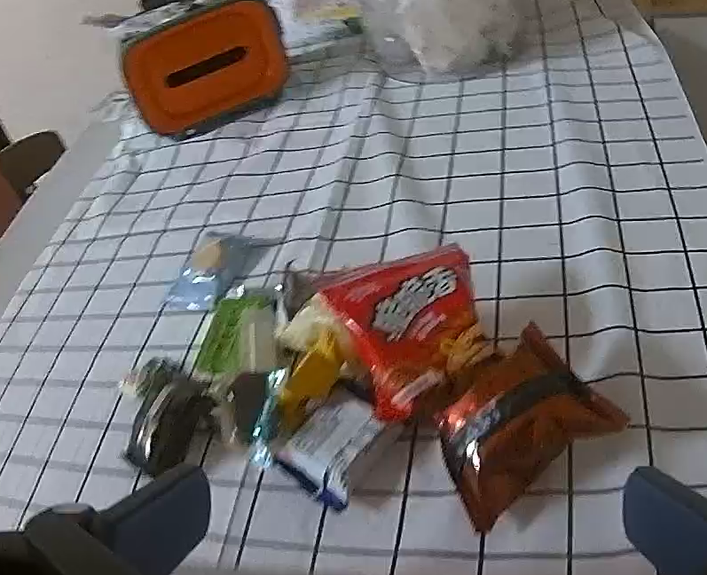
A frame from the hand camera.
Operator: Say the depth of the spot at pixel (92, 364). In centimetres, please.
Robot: 52.7 centimetres
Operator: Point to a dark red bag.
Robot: (513, 413)
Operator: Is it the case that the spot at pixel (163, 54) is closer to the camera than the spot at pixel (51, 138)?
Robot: yep
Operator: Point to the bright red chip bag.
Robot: (417, 325)
